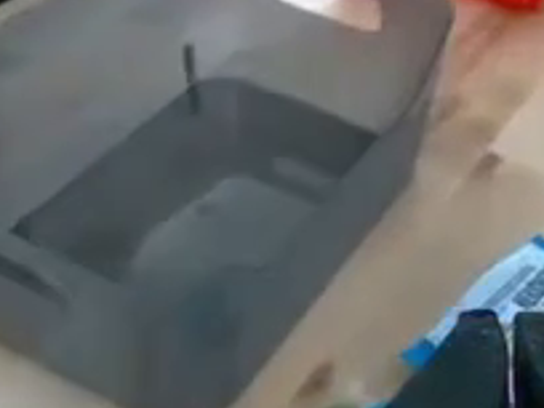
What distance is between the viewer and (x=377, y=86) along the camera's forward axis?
39.4 cm

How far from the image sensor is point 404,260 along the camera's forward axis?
1.161ft

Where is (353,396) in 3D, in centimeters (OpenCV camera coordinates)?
(3.0, 6.8, 30.8)

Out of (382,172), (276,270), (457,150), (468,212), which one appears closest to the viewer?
(276,270)

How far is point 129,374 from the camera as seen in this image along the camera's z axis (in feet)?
0.930

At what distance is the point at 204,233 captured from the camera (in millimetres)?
365

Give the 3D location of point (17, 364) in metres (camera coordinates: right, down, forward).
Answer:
(-0.087, 0.056, 0.324)

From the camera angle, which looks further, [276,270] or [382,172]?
[382,172]

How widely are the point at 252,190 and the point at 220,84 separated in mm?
75

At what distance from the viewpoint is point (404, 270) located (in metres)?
0.350

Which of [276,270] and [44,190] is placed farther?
[44,190]

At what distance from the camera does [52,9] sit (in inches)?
13.97

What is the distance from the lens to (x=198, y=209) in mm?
375

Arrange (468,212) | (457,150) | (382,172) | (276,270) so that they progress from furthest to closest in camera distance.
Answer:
(457,150)
(468,212)
(382,172)
(276,270)

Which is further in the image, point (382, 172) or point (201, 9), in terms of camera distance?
point (201, 9)

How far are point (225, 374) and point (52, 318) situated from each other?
0.057 meters

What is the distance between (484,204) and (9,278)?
0.649 feet

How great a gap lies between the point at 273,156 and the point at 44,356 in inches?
5.35

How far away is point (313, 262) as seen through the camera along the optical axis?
313 mm

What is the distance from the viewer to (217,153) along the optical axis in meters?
0.399

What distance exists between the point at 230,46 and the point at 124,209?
0.103 meters

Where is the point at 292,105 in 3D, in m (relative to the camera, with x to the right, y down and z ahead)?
(0.011, -0.048, 0.423)

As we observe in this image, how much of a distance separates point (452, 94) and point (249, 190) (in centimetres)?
12.6
